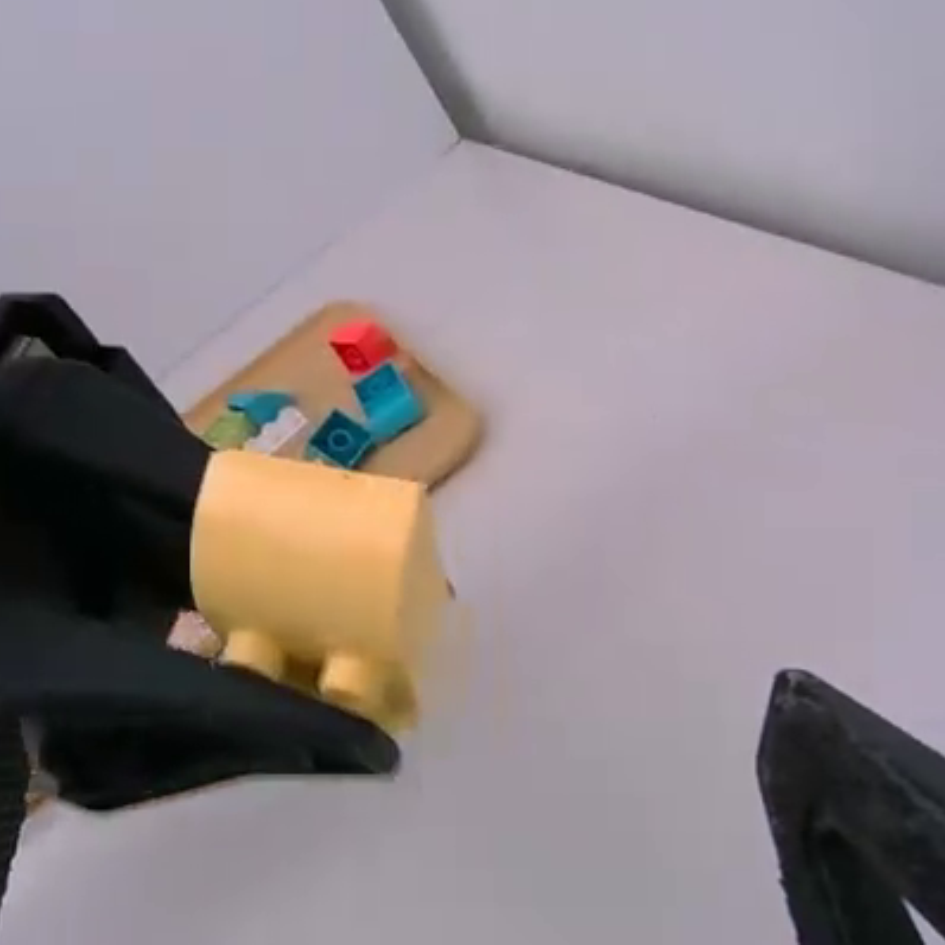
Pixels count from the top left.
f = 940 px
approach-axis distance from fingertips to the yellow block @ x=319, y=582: 3.9 centimeters
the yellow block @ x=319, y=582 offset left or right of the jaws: 1.0 centimeters left
